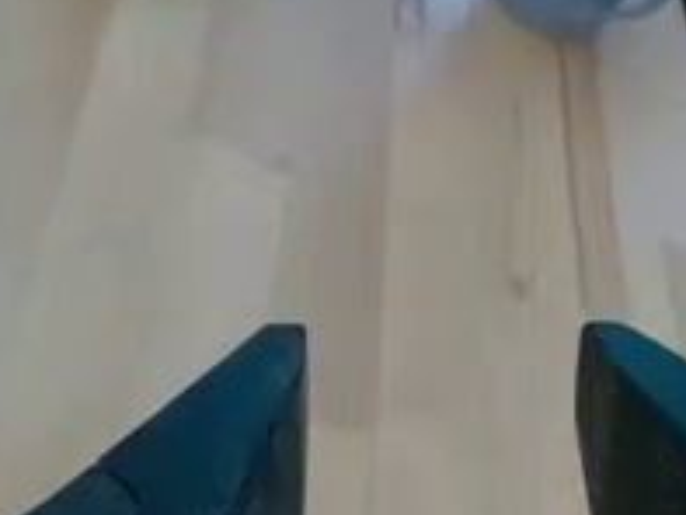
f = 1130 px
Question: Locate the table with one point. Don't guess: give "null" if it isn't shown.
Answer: [151, 227]

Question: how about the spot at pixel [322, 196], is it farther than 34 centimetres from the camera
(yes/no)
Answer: Yes.

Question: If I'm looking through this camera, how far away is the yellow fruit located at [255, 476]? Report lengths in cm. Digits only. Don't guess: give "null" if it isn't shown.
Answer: null

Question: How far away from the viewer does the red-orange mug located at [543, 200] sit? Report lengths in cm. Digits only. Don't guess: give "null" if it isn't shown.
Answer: null

